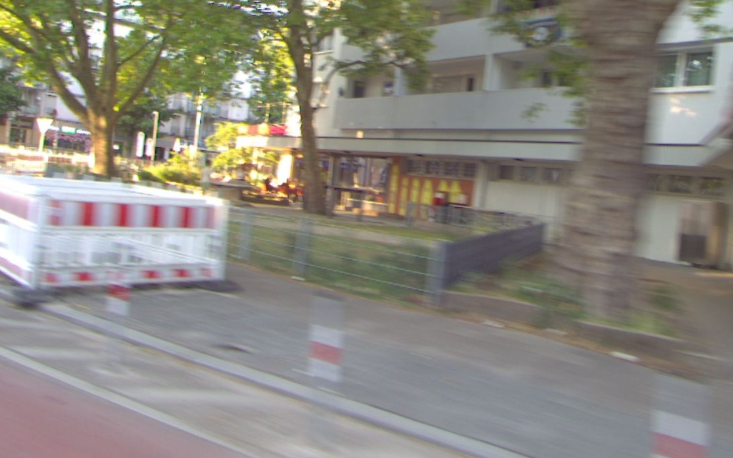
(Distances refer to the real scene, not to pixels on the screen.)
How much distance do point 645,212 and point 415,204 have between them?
57.6 feet

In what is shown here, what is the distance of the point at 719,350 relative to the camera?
7222 mm

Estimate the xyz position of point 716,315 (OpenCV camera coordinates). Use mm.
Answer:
(4955, 1176, 9817)

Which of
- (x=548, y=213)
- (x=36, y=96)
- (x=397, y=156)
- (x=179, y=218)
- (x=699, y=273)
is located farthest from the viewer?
(x=36, y=96)

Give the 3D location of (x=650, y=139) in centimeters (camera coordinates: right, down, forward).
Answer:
(313, -95, 764)

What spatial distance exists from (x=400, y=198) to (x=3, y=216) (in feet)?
77.4

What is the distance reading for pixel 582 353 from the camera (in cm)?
703

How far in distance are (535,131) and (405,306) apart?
1755 cm

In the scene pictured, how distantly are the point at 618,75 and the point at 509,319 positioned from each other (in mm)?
2862

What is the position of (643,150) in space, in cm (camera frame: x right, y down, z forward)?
(304, -83, 761)

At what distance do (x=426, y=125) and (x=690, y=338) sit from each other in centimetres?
2211

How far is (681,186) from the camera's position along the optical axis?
68.8 feet

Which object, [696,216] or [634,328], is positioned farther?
[696,216]

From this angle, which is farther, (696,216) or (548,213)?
(548,213)

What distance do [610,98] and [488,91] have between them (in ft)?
63.6

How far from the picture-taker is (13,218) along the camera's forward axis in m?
7.79

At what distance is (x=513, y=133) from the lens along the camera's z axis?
84.5ft

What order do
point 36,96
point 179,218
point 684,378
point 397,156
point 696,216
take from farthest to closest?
1. point 36,96
2. point 397,156
3. point 696,216
4. point 179,218
5. point 684,378

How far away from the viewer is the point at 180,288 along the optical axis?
30.2ft

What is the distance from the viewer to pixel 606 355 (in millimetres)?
7010

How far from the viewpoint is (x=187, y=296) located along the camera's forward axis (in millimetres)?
8252

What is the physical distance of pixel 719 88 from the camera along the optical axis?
19.6m

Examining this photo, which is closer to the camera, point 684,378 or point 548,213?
point 684,378
